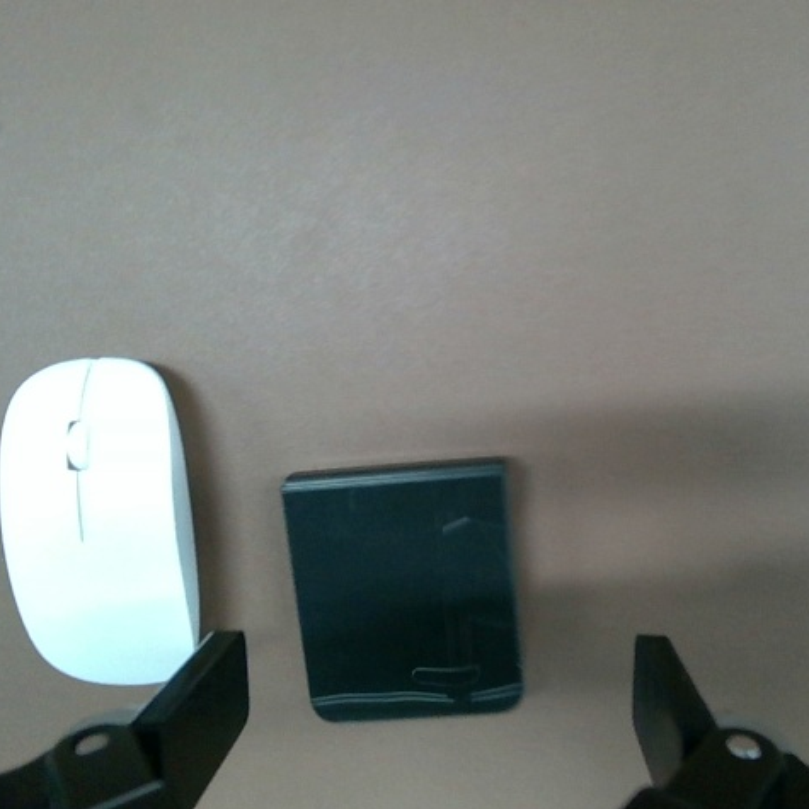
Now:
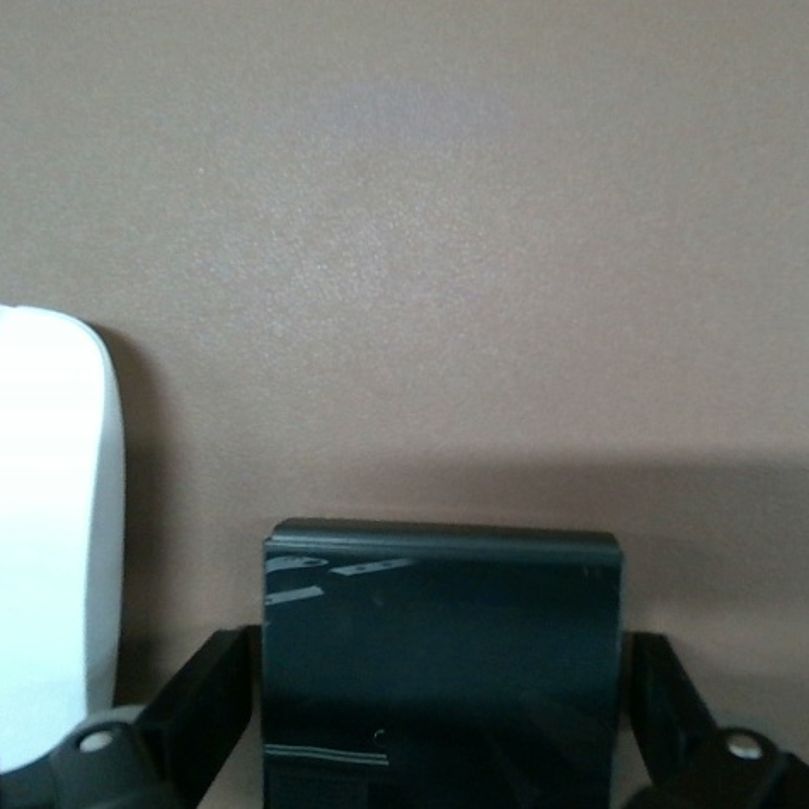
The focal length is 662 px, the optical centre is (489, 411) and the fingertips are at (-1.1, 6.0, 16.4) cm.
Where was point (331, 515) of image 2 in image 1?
[322, 467]
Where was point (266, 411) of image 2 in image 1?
[270, 405]
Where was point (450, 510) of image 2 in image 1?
[407, 453]
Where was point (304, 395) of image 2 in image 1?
[294, 391]
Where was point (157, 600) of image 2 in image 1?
[217, 538]
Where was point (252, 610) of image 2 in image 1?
[279, 534]
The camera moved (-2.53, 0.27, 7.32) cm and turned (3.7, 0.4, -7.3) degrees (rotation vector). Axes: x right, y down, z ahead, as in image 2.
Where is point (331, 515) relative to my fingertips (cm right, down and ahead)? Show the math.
Match in image 1: (322, 467)
Lens distortion: small
With the camera's turn undone = (322, 467) rotated by (-3.7, -0.4, 7.3) degrees = (307, 488)
Disparity in y = 488 − 515 = -27 px
Pixels from centre = 488 − 411 = 77 px
Depth = (focal length × move down − pixels from centre × move ahead) ÷ disparity = (662 × 0.27 − 77 × 7.32) ÷ (-27) = (178.74 − 563.64) ÷ (-27) = -384.9 ÷ (-27) = 14.3 cm
Right of the camera = (x − centre x) × depth ÷ focal length = (331 − 489) × 14.3 ÷ 662 = -3.4 cm
Down from the camera = (y − centre y) × depth ÷ focal length = (515 − 411) × 14.3 ÷ 662 = 2.2 cm
From the fingertips = (right, down, depth) − fingertips = (-3.4, 2.2, 14.3) − (-1.1, 6.0, 16.4) = (-2.3, -3.8, -2.1) cm
Between the fingers? no
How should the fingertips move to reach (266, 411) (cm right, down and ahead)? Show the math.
Match in image 1: (270, 405)
Lens distortion: small
With the camera's turn undone = (270, 405) rotated by (-3.7, -0.4, 7.3) degrees = (265, 420)
Disparity in y = 420 − 411 = 9 px, too small to triangulate
Depth by eye ≈ 14.9 cm
Right of the camera = (x − centre x) × depth ÷ focal length = (266 − 489) × 14.9 ÷ 662 = -5.0 cm
Down from the camera = (y − centre y) × depth ÷ focal length = (411 − 411) × 14.9 ÷ 662 = 0.0 cm
From the fingertips = (right, down, depth) − fingertips = (-5.0, 0.0, 14.9) − (-1.1, 6.0, 16.4) = (-3.9, -6.0, -1.5) cm
Between the fingers? no
